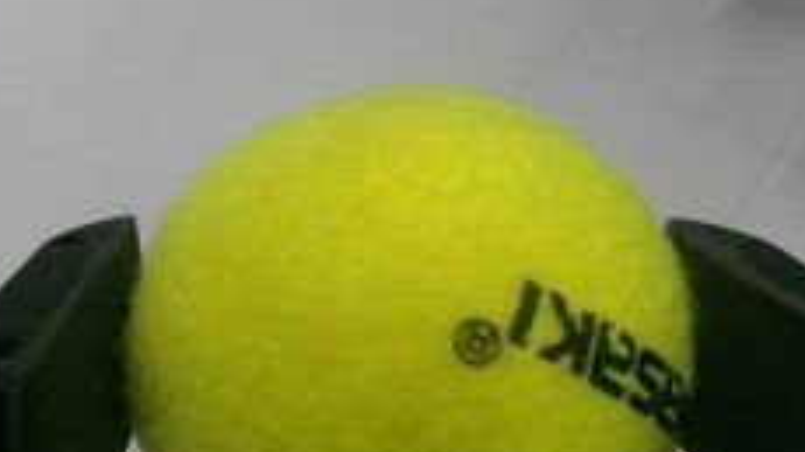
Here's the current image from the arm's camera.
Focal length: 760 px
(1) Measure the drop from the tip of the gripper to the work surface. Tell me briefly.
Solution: The drop is 4.6 inches.
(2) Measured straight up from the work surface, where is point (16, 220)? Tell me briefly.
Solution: It's 0.0 inches up.
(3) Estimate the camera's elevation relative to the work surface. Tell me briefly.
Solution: It's 8.2 inches up.
